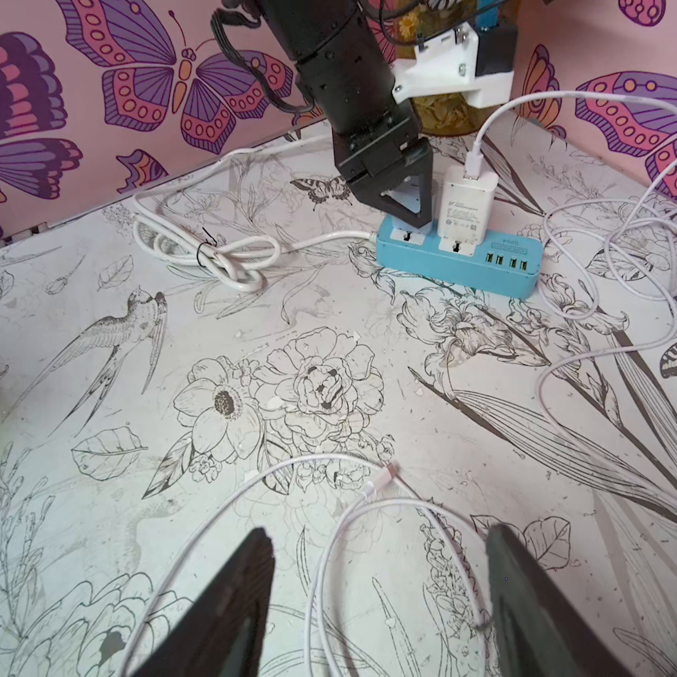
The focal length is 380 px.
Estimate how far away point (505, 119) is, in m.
0.55
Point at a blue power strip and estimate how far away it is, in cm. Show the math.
Position in the image: (497, 266)
Opposite edges: (376, 239), (538, 270)
Apparent size = √((538 - 376)² + (270 - 239)²) = 165 px
True size ≈ 15.4 cm
Distance = focal length · true size / apparent size = 380 · 15.4 / 165 = 35.5 cm
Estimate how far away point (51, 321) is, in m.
0.37
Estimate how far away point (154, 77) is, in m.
0.49
